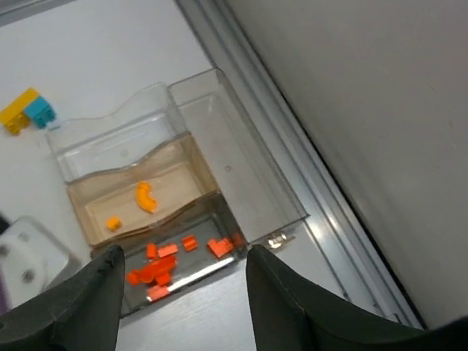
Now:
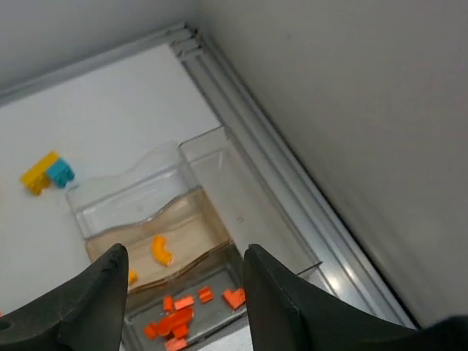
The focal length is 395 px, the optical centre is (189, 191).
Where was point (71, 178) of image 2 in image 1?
[52, 118]
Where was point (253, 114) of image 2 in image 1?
[247, 57]
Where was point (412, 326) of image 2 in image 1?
[390, 279]
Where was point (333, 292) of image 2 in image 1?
[317, 244]
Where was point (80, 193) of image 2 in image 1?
[62, 134]
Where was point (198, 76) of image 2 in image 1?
[190, 12]
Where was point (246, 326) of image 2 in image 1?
[229, 275]
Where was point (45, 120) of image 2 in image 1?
[23, 53]
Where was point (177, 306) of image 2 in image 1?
[161, 254]
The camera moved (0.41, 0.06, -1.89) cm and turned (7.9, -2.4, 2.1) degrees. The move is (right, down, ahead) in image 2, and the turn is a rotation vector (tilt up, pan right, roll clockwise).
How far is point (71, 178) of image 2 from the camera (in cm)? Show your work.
In image 1: (52, 118)
Lens distortion: small
Without the rotation = (52, 118) rotated by (-7.9, 2.4, -2.1) degrees = (71, 178)
Parallax in x = 71 − 71 = 0 px, too small to triangulate
Depth by eye ≈ 57.5 cm
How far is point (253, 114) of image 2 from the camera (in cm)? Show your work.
In image 1: (247, 57)
Lens distortion: small
Without the rotation = (247, 57) rotated by (-7.9, 2.4, -2.1) degrees = (258, 112)
Parallax in x = 258 − 253 = 5 px, too small to triangulate
Depth by eye ≈ 65.2 cm
